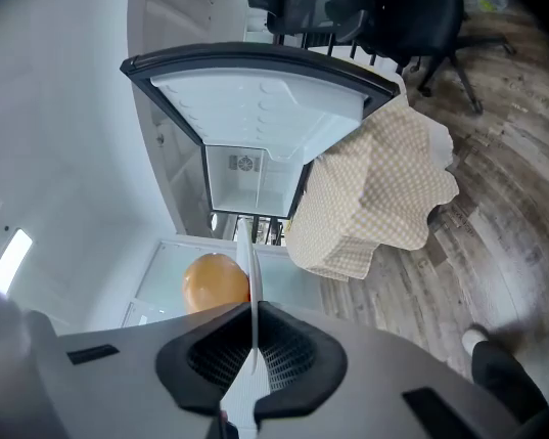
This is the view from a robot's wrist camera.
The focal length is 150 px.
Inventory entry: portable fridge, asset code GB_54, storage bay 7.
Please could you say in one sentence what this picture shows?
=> A sideways view of a room shows a gripper holding a thin white item beside a round orange object, with an open fridge box, a checkered cloth and a black wheeled chair beyond.
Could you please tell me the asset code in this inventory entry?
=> GB_54
Range to the orange near (214,280), in m? Round it.
=> 0.1 meters.
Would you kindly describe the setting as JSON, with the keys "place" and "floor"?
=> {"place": "indoor room", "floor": "wood-look planks"}
What's the distance from my viewpoint to point (127,253), in m? Round it.
=> 1.7 meters.
Could you figure out which of point (277,279) and the fridge door near (261,90) is farther away?
=> Point (277,279).
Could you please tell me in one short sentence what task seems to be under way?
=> The gripper seems to be moving a thin white item and a round orange object near an open fridge box.
